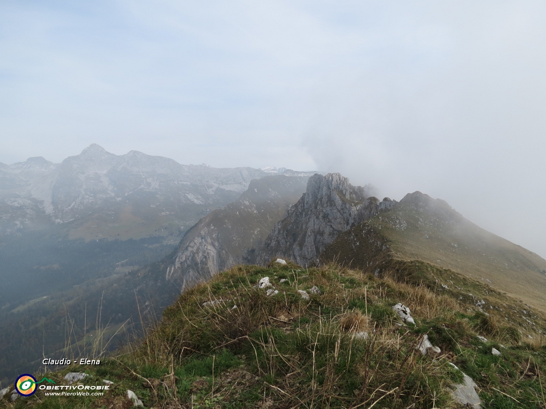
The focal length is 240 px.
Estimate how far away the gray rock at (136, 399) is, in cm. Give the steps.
Edges: (127, 390), (142, 407)
Physical size ≈ 38.7 cm
Apparent size = √((142 − 127)² + (407 − 390)²) = 23 px
Distance = focal length × physical size ÷ apparent size = 240 × 38.7 ÷ 23 = 403.8 cm
